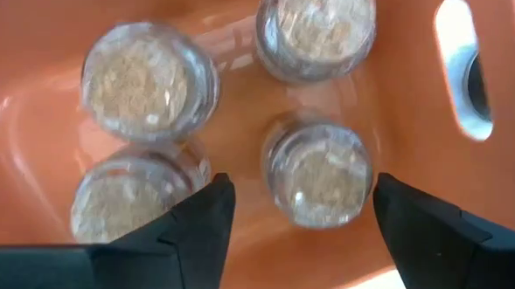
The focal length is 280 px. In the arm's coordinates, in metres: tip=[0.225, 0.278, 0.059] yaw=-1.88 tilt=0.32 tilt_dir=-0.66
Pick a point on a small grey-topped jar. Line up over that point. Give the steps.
Small grey-topped jar: at (316, 159)
Where the gripper would land: (303, 189)
Offset right in the picture ≈ 0.001 m
Offset up in the picture ≈ 0.013 m
Picture right, in the arm's axes = (cos(yaw), sin(yaw)) = (cos(-1.88), sin(-1.88)) = (-0.304, -0.953)
Picture up, in the arm's axes = (-sin(yaw), cos(yaw)) = (0.953, -0.304)
Move = offset right × picture right + offset up × picture up = 0.001 × (-0.304, -0.953) + 0.013 × (0.953, -0.304) = (0.012, -0.005) m
New position = tip + move = (0.225, 0.278) + (0.012, -0.005) = (0.237, 0.273) m
Distance to move = √(0.012² + (-0.005)²) = 0.013 m
Already lined up (within 0.02 m)? 0.013 < 0.02, so yes
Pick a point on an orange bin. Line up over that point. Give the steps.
Orange bin: at (390, 100)
Where the gripper would land: (303, 189)
Offset right in the picture ≈ 0.047 m
Offset up in the picture ≈ 0.036 m
Picture right, in the arm's axes = (cos(yaw), sin(yaw)) = (cos(-1.88), sin(-1.88)) = (-0.304, -0.953)
Picture up, in the arm's axes = (-sin(yaw), cos(yaw)) = (0.953, -0.304)
Move = offset right × picture right + offset up × picture up = 0.047 × (-0.304, -0.953) + 0.036 × (0.953, -0.304) = (0.020, -0.056) m
New position = tip + move = (0.225, 0.278) + (0.020, -0.056) = (0.245, 0.222) m
Distance to move = √(0.020² + (-0.056)²) = 0.059 m
Already lined up (within 0.02 m)? 0.059 ≥ 0.02, so no
